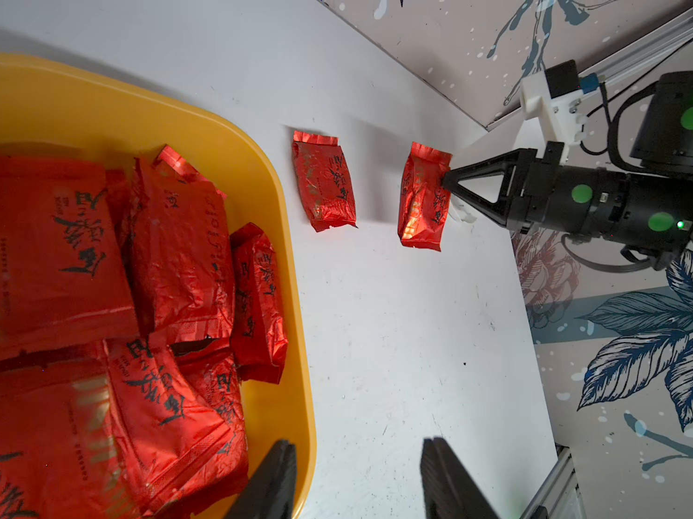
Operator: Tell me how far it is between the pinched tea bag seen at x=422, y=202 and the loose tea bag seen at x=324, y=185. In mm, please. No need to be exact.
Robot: That's roughly 103 mm.
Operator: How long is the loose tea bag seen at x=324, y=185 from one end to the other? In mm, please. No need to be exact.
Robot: It comes to about 95 mm.
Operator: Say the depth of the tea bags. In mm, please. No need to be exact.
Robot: Somewhere near 141 mm.
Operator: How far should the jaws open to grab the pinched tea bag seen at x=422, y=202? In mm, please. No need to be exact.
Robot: Probably around 56 mm.
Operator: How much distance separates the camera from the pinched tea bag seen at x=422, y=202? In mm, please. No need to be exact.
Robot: Maybe 331 mm.
